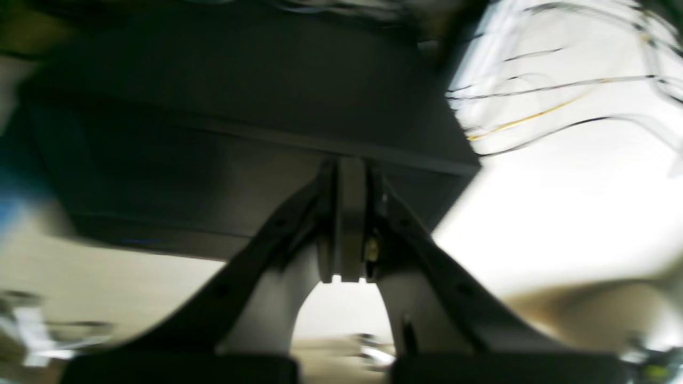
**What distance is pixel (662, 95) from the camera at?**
27.2 cm

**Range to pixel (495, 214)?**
38.3 cm

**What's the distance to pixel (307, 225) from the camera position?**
8.5 cm

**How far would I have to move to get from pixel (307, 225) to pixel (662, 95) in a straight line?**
38.1 cm

